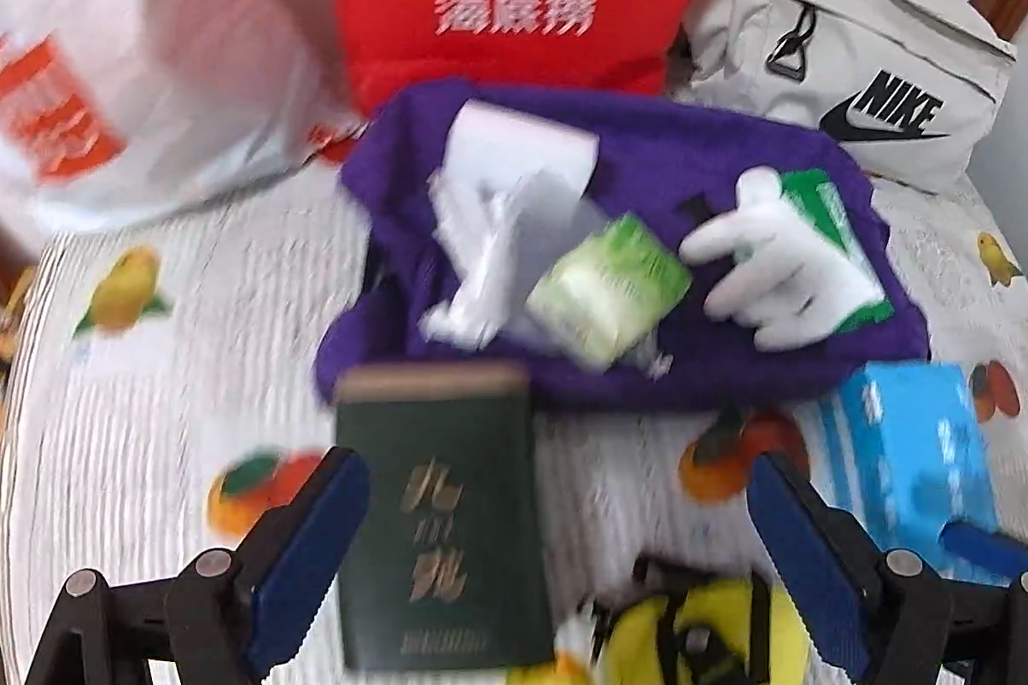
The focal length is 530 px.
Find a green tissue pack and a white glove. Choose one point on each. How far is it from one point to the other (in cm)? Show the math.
Green tissue pack: at (610, 295), depth: about 25.9 cm
White glove: at (780, 266), depth: about 29.0 cm
Difference in the image plane: about 10.7 cm
Depth difference = 29.0 - 25.9 = 3.1 cm
Total distance = sqrt(difference in the image plane^2 + depth difference^2) = sqrt(10.7^2 + 3.1^2) = 11.1 cm
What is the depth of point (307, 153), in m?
0.318
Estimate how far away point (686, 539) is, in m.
0.241
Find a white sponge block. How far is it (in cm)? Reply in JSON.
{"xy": [521, 141], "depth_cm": 27.3}
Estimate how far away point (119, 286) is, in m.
0.255
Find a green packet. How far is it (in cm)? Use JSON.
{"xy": [833, 223], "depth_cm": 33.2}
